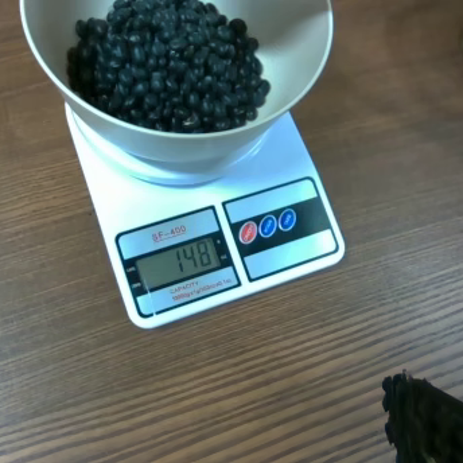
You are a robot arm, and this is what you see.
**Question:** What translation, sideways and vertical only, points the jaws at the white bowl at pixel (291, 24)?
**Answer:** 2 in to the right; 3 in up

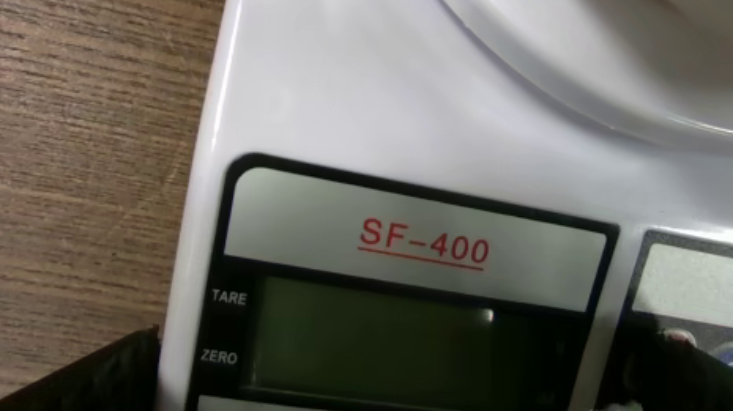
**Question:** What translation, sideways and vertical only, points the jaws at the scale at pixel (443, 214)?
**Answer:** 0 in to the right; 1 in up

